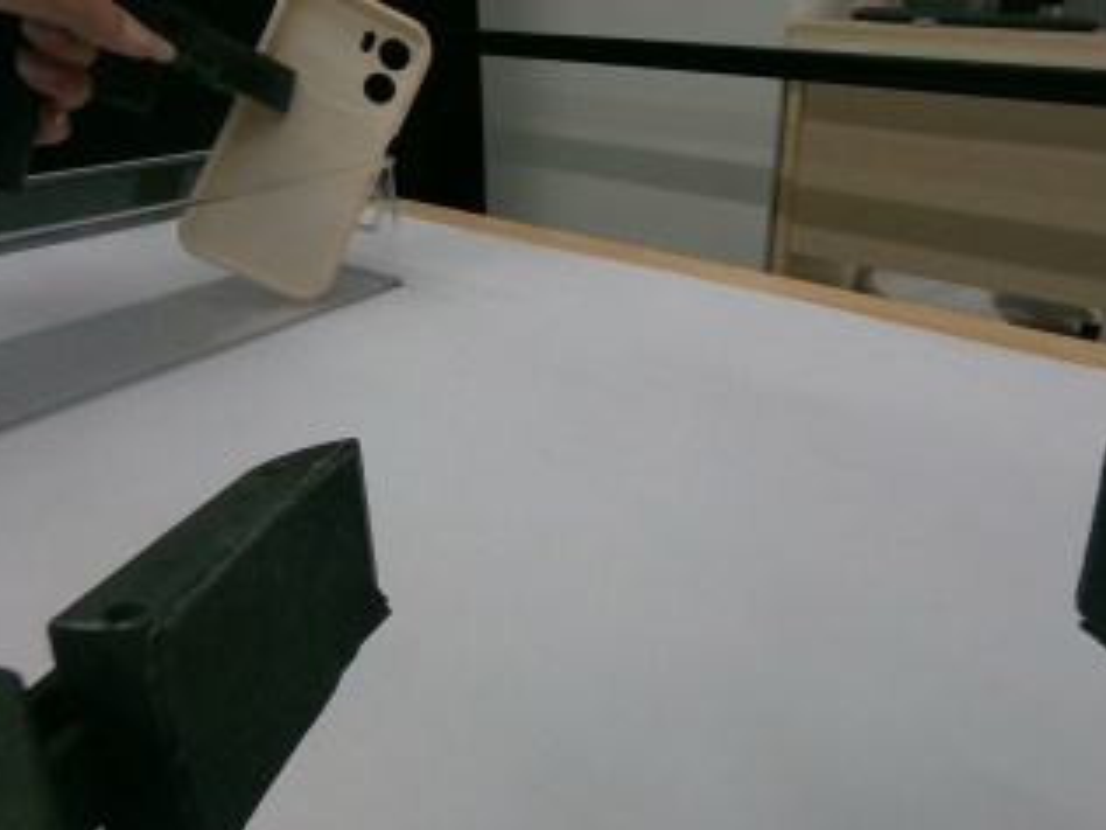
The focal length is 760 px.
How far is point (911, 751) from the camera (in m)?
0.185
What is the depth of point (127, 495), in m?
0.266
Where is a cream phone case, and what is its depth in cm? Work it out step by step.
Location: (288, 173)
Opposite edges: (235, 106), (379, 170)
Apparent size = sqrt((379 - 235)^2 + (170 - 106)^2) = 158 px
Actual size ≈ 8.7 cm
Depth = focal length * actual size / apparent size = 760 * 8.7 / 158 = 41.8 cm
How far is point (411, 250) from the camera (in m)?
0.520
